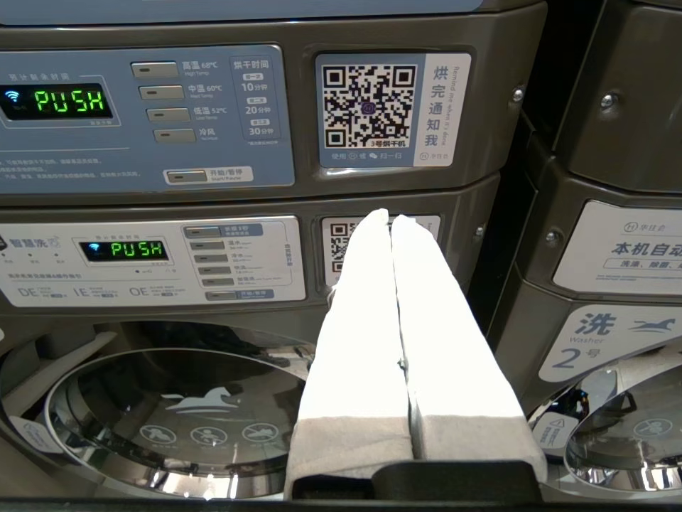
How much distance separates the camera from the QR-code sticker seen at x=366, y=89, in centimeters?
30.5 centimeters
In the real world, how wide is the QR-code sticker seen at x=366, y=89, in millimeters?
61 millimeters
